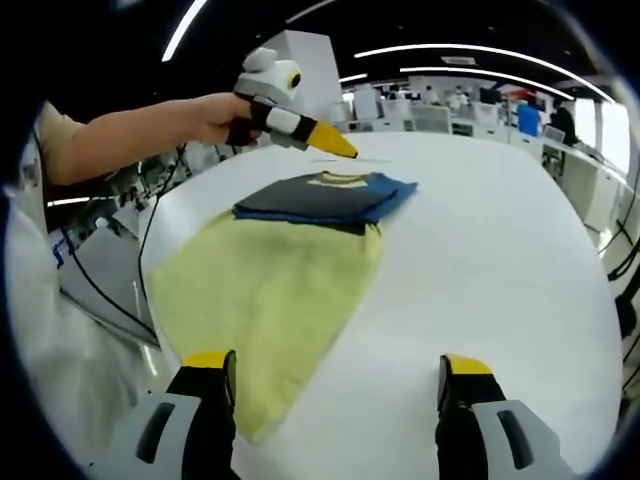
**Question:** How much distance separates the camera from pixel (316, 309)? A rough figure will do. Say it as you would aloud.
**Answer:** seventeen centimetres

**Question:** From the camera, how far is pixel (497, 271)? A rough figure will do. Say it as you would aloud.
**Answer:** fifteen centimetres

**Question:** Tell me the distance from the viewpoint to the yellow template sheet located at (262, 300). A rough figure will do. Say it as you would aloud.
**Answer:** nineteen centimetres

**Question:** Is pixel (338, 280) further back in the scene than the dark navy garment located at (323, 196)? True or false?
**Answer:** false

